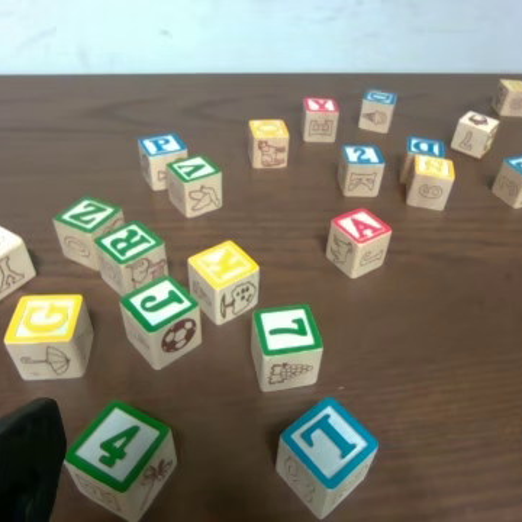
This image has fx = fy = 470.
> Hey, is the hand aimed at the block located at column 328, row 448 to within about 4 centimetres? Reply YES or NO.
NO.
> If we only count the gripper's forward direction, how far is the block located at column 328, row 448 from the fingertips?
The block located at column 328, row 448: 6.6 centimetres.
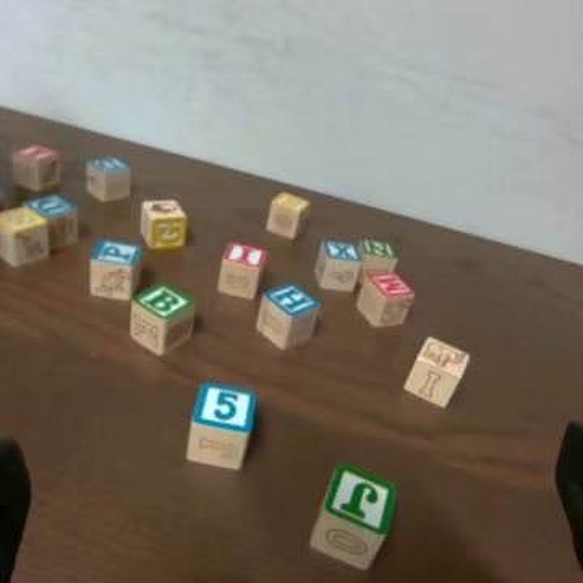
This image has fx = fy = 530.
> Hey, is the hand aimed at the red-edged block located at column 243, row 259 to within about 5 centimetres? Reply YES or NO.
NO.
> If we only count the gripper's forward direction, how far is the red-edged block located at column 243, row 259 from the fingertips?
The red-edged block located at column 243, row 259: 29.9 centimetres.
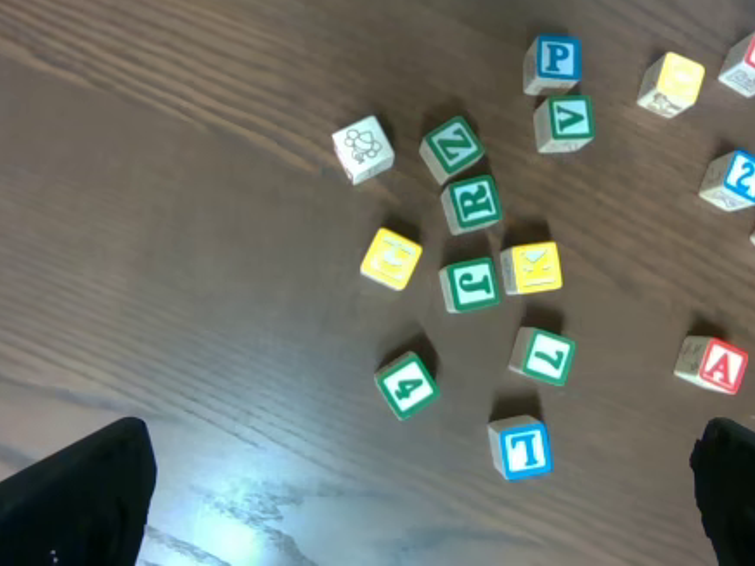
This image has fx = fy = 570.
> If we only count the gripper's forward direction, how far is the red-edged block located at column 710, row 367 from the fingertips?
The red-edged block located at column 710, row 367: 22.7 centimetres.
